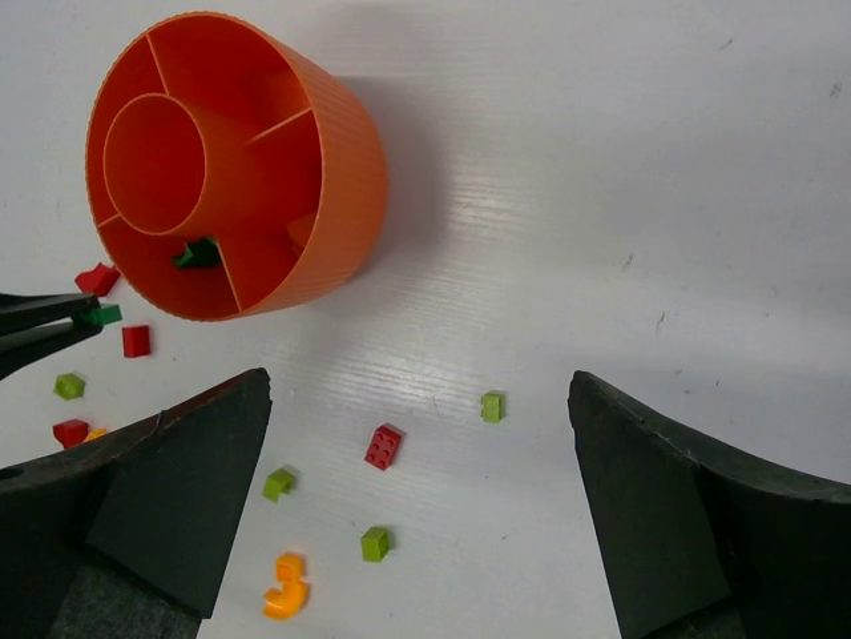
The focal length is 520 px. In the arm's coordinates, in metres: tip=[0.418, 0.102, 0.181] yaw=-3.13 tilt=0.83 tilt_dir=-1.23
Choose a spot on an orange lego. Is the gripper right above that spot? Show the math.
Orange lego: at (285, 602)
Going straight down, the gripper lands at: (527, 321)
Gap right in the image ≈ -0.173 m
Gap up in the image ≈ -0.214 m
Image right, in the arm's axes = (cos(yaw), sin(yaw)) = (cos(-3.13), sin(-3.13)) = (-1.000, -0.012)
Image up, in the arm's axes = (-sin(yaw), cos(yaw)) = (0.012, -1.000)
Move = gap right × image right + gap up × image up = -0.173 × (-1.000, -0.012) + (-0.214) × (0.012, -1.000) = (0.170, 0.216) m
Target = tip + move = (0.418, 0.102) + (0.170, 0.216) = (0.588, 0.318) m
Distance to move = √(0.170² + 0.216²) = 0.275 m
Lined up (within 0.02 m)? 0.275 ≥ 0.02, so no
